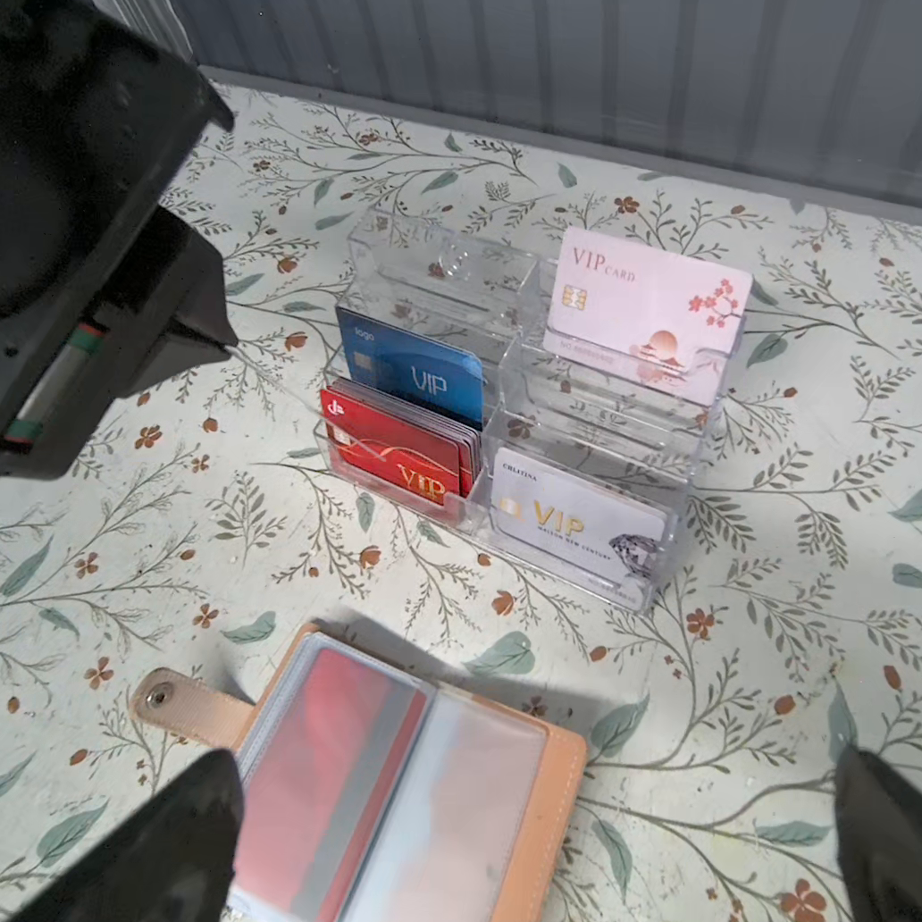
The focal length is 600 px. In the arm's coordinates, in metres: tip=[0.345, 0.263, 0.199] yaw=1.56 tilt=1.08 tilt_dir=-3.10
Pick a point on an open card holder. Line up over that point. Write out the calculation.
Open card holder: at (554, 810)
Where the gripper would land: (571, 850)
Offset right in the image ≈ -0.005 m
Offset up in the image ≈ 0.011 m
Image right, in the arm's axes = (cos(yaw), sin(yaw)) = (cos(1.56), sin(1.56)) = (0.011, 1.000)
Image up, in the arm's axes = (-sin(yaw), cos(yaw)) = (-1.000, 0.011)
Move = offset right · image right + offset up · image up = -0.005 · (0.011, 1.000) + 0.011 · (-1.000, 0.011) = (-0.011, -0.005) m
New position = tip + move = (0.345, 0.263) + (-0.011, -0.005) = (0.334, 0.258) m
Length of the move = √((-0.011)² + (-0.005)²) = 0.012 m
Lined up before the move (within 0.02 m)? 0.012 < 0.02, so yes
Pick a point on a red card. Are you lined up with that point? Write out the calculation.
Red card: at (328, 772)
Where the gripper would land: (571, 850)
Offset right in the image ≈ -0.099 m
Offset up in the image ≈ 0.026 m
Image right, in the arm's axes = (cos(yaw), sin(yaw)) = (cos(1.56), sin(1.56)) = (0.011, 1.000)
Image up, in the arm's axes = (-sin(yaw), cos(yaw)) = (-1.000, 0.011)
Move = offset right · image right + offset up · image up = -0.099 · (0.011, 1.000) + 0.026 · (-1.000, 0.011) = (-0.027, -0.099) m
New position = tip + move = (0.345, 0.263) + (-0.027, -0.099) = (0.318, 0.164) m
Length of the move = √((-0.027)² + (-0.099)²) = 0.103 m
Lined up (within 0.02 m)? 0.103 ≥ 0.02, so no
